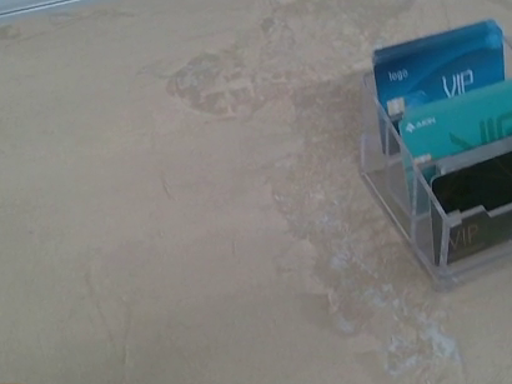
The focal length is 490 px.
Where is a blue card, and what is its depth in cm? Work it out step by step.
Location: (443, 63)
Edge pixels: (426, 37), (454, 96)
Apparent size = sqrt((454 - 426)^2 + (96 - 37)^2) = 65 px
Real size: about 3.8 cm
Distance from the camera = focal length * real size / apparent size = 490 * 3.8 / 65 = 28.6 cm
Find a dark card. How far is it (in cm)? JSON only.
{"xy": [500, 181], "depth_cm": 26.2}
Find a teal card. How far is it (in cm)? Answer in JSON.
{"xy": [468, 119], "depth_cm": 27.8}
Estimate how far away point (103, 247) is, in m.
0.296
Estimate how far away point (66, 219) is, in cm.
30.9
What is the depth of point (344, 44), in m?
0.406
